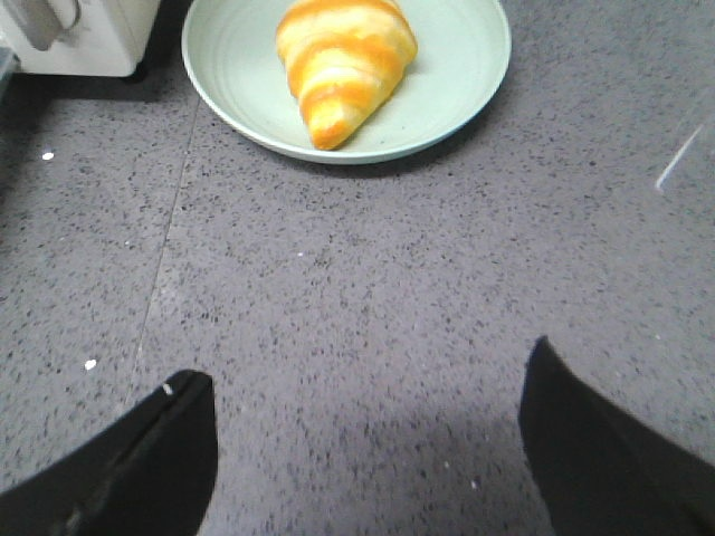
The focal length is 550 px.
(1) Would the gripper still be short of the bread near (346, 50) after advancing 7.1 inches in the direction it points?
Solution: Yes.
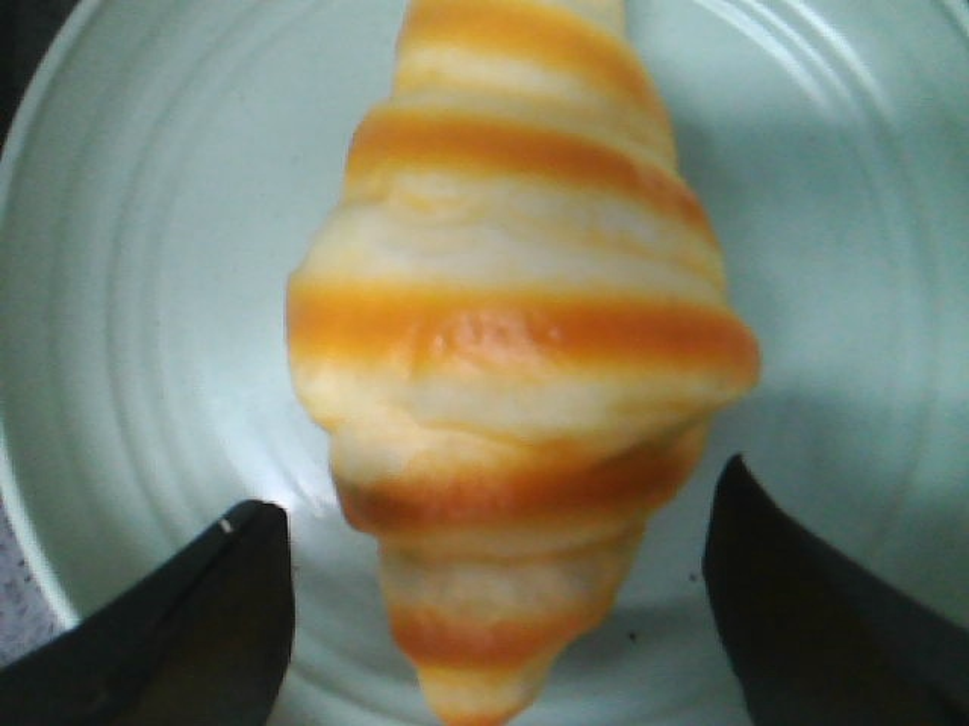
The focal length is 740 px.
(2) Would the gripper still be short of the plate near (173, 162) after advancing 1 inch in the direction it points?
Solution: Yes.
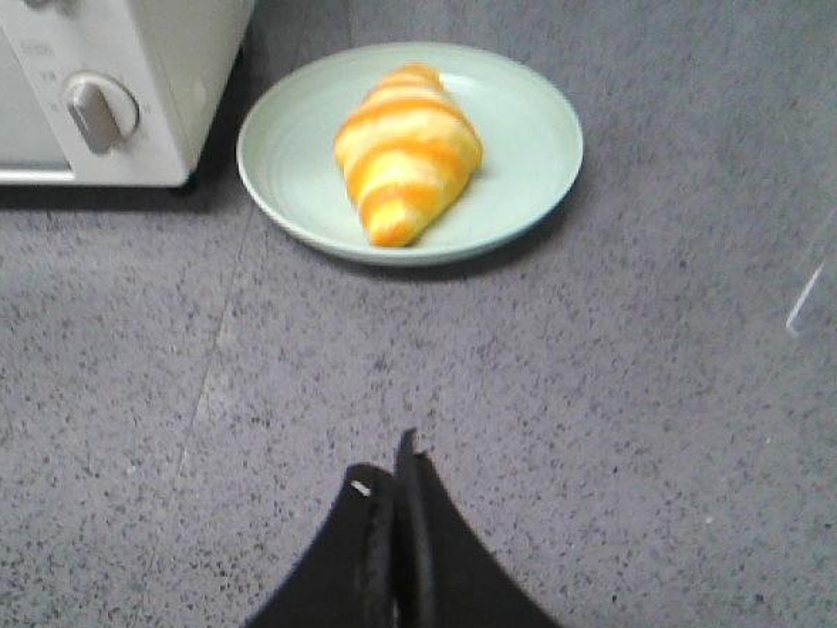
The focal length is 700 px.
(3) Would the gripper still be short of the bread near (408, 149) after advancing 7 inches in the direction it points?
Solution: Yes.
